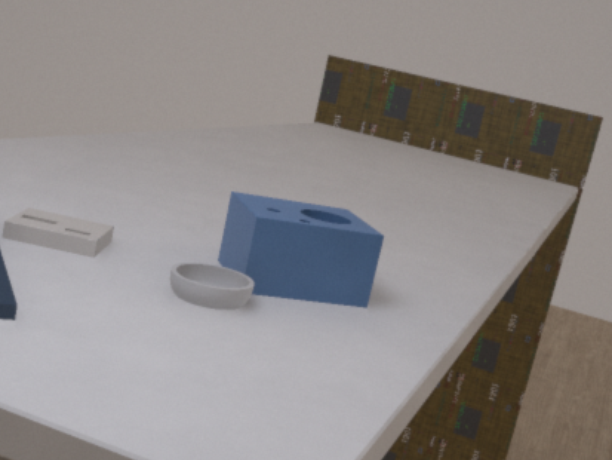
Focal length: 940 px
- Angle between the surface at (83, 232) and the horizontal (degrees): 3
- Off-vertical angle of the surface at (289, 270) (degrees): 0
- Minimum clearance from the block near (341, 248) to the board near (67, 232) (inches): 4
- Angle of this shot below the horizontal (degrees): 12
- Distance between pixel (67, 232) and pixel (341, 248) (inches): 9
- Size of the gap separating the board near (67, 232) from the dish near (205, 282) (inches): 3
